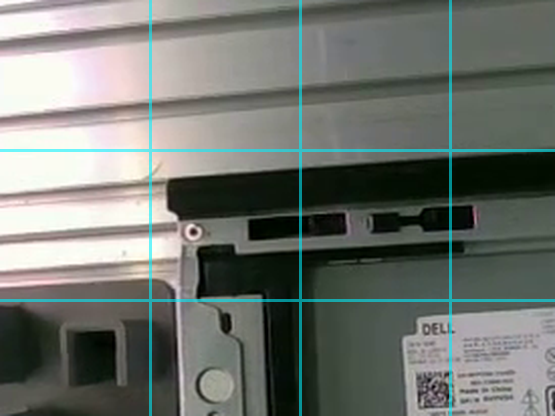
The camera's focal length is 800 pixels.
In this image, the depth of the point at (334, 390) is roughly 22 centimeters.
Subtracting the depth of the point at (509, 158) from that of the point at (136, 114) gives 20 centimeters.
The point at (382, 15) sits 40 centimeters from the camera.
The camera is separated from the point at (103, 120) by 41 centimeters.
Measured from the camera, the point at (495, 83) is 38 centimeters away.
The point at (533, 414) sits 21 centimeters from the camera.
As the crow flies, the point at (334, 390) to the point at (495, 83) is 22 centimeters.
